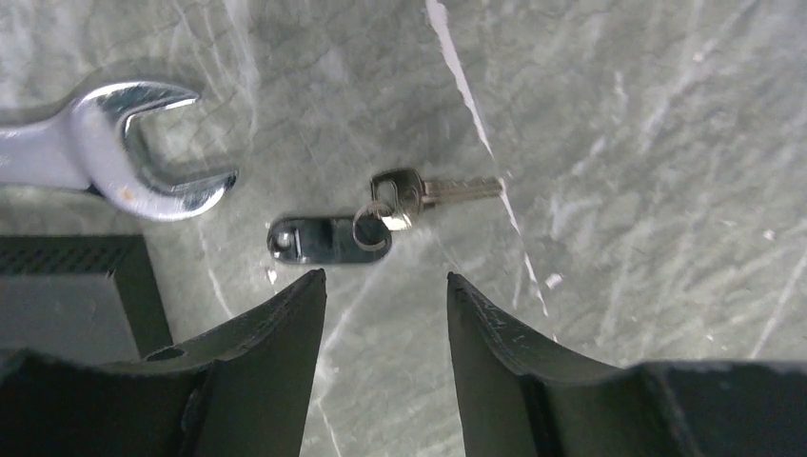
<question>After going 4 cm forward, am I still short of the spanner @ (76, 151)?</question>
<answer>no</answer>
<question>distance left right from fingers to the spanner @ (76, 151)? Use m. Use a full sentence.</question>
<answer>Compared with the fingertips, the spanner @ (76, 151) sits off to the side by 0.098 m left.</answer>
